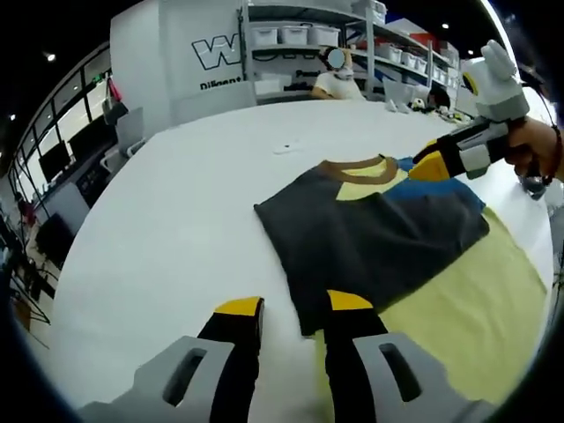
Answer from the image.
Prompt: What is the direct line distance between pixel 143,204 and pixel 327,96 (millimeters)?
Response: 1759 millimeters

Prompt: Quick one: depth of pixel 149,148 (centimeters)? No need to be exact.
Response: 51 centimeters

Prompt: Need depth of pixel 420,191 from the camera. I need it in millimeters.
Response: 217 millimeters

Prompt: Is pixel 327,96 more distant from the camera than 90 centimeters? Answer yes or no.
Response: yes

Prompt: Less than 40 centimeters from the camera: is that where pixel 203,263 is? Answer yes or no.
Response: yes

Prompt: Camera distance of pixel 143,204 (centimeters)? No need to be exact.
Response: 25 centimeters

